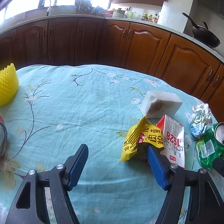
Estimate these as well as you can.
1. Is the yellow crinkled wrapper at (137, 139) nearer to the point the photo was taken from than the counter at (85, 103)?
yes
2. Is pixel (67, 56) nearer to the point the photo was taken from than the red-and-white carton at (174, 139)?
no
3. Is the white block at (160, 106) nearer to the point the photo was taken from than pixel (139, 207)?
no
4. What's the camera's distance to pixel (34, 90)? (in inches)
7.9in
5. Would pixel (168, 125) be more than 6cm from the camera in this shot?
yes
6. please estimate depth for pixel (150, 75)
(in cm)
90.3cm
